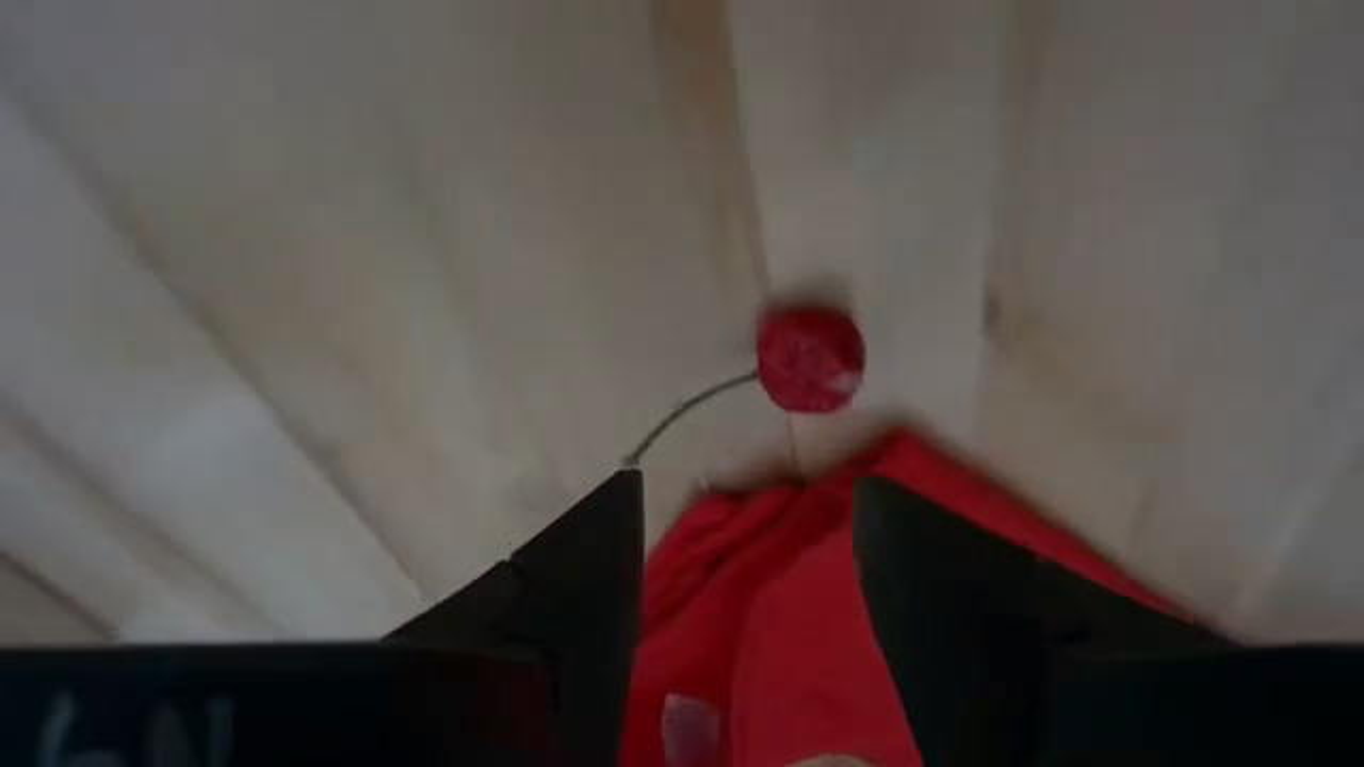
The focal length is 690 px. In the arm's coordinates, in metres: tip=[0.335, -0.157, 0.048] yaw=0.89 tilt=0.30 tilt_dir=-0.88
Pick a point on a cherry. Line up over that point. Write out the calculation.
Cherry: at (813, 356)
Spot straight below the gripper: (747, 326)
Offset right in the image: about 0.013 m
Offset up in the image: about -0.001 m
Image right, in the arm's axes = (cos(yaw), sin(yaw)) = (cos(0.89), sin(0.89)) = (0.629, 0.777)
Image up, in the arm's axes = (-sin(yaw), cos(yaw)) = (-0.777, 0.629)
Move = offset right * image right + offset up * image up = 0.013 * (0.629, 0.777) + (-0.001) * (-0.777, 0.629) = (0.009, 0.009) m
New position = tip + move = (0.335, -0.157) + (0.009, 0.009) = (0.344, -0.148) m
Length of the move = sqrt(0.009^2 + 0.009^2) = 0.013 m
Lined up already (within 0.02 m)? 0.013 < 0.02, so yes
